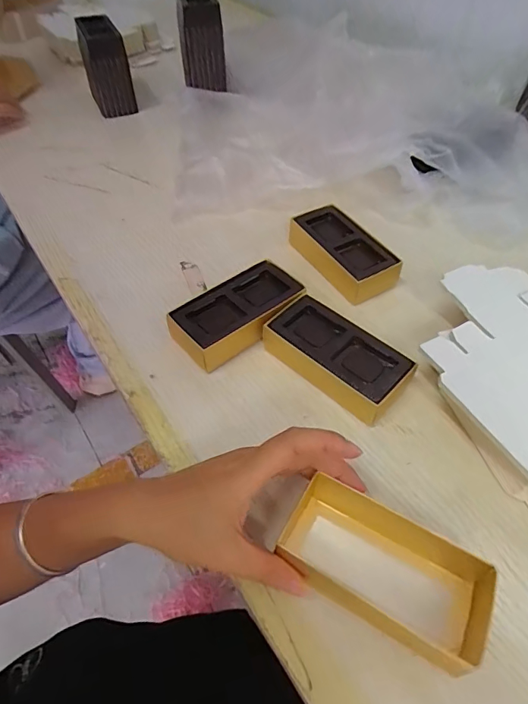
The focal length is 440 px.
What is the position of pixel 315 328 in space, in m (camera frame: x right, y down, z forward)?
(0.044, -0.020, 0.368)

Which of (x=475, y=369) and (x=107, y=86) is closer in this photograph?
(x=475, y=369)

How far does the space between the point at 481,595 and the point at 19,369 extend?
1315mm

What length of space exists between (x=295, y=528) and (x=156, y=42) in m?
0.88

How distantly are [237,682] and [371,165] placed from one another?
51.0cm

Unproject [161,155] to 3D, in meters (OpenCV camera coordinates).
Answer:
(-0.129, -0.248, 0.552)

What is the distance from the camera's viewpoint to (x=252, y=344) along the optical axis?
388 millimetres

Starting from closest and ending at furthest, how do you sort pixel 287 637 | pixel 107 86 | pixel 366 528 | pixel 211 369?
pixel 287 637 < pixel 366 528 < pixel 211 369 < pixel 107 86

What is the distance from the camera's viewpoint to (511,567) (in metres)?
0.28

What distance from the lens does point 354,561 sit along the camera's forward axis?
0.28m

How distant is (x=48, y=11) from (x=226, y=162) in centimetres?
75.9

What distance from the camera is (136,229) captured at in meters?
0.51

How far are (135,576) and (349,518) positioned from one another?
0.81 m

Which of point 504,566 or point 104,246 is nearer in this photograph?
point 504,566

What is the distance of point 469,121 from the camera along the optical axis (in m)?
0.49

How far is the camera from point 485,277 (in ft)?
1.26

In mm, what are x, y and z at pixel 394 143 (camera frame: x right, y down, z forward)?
(139, -222, 464)

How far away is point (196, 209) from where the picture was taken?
0.52 metres

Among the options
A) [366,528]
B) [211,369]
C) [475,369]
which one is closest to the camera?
[366,528]

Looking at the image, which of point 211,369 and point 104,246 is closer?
point 211,369

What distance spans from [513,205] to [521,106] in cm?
18.8

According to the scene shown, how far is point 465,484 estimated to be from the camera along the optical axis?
309 millimetres

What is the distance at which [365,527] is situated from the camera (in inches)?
11.45
